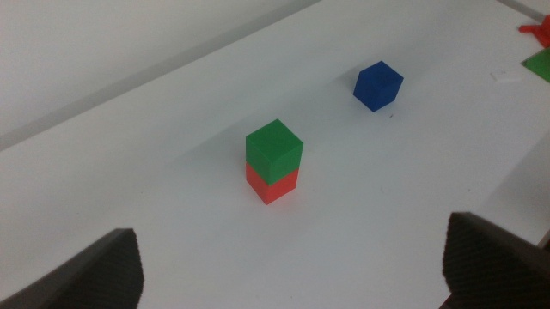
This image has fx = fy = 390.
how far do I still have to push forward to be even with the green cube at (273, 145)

Close to 32.5cm.

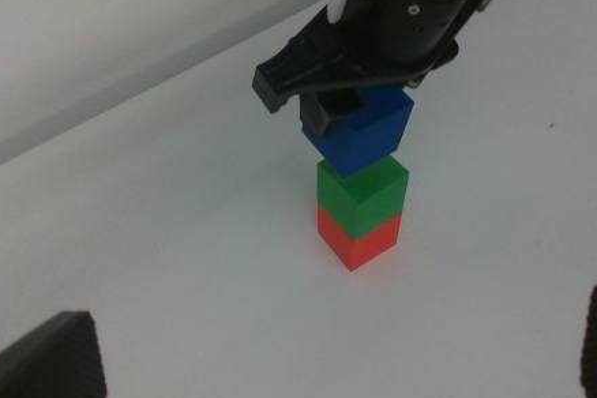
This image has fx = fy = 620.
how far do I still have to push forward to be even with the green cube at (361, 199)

Close to 30.9cm.

